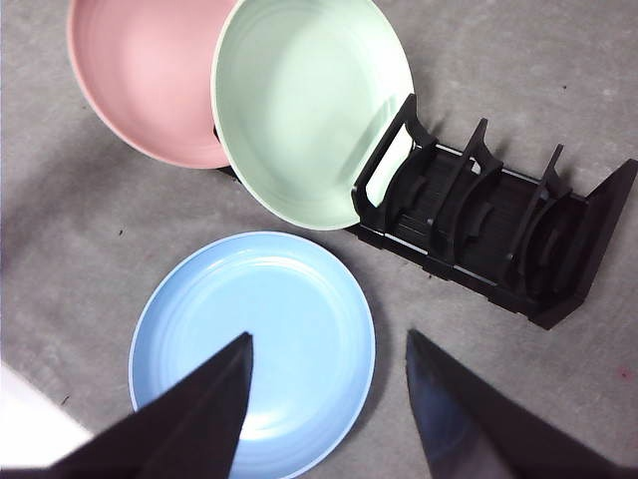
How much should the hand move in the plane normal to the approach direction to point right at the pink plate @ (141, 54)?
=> 6.2in to the left / 3.1in up
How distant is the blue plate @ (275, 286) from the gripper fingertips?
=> 10.9in
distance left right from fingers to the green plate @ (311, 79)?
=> 0.5in to the left
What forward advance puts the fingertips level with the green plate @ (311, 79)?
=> 11.9in
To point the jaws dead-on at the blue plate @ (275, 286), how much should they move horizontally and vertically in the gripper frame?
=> 1.8in to the left / 4.4in down
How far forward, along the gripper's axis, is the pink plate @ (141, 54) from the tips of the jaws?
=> 12.1in
